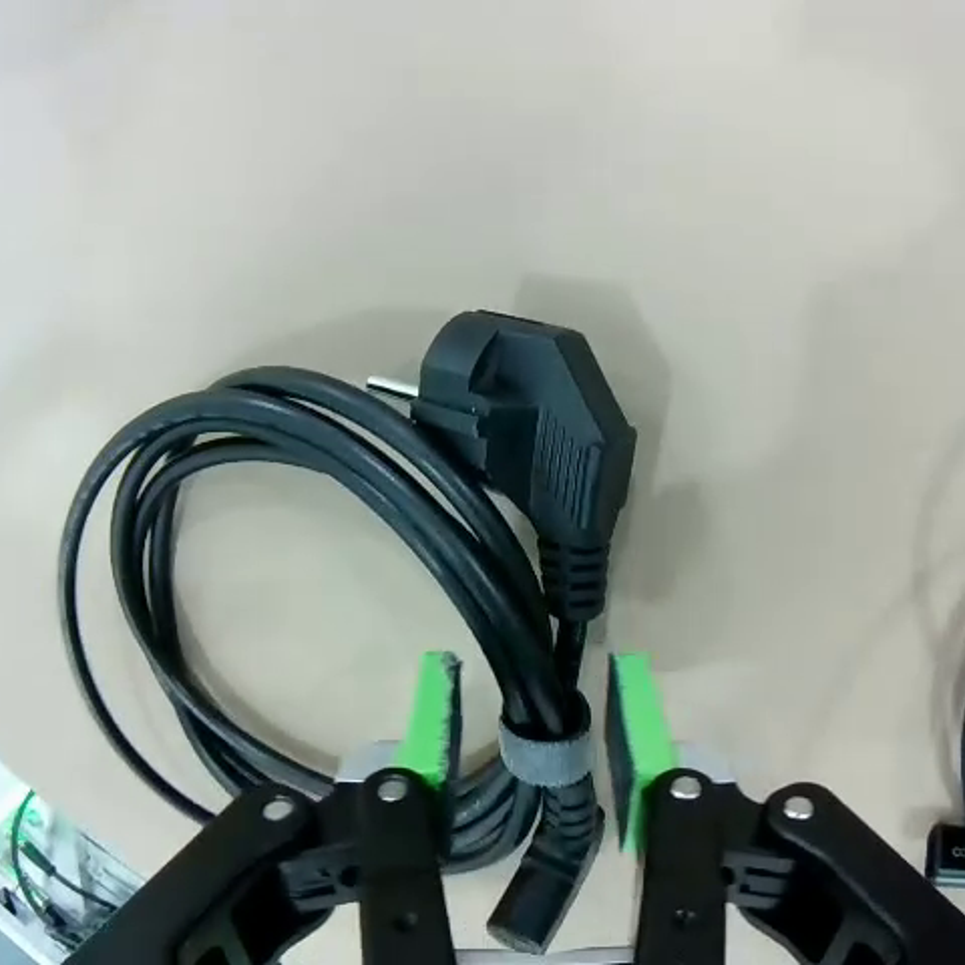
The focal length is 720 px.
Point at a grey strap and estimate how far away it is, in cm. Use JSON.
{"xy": [539, 756], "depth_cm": 14.5}
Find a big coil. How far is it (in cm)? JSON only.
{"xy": [443, 525], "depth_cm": 13.9}
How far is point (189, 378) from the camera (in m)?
0.186
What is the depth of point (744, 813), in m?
0.101
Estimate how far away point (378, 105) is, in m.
0.152
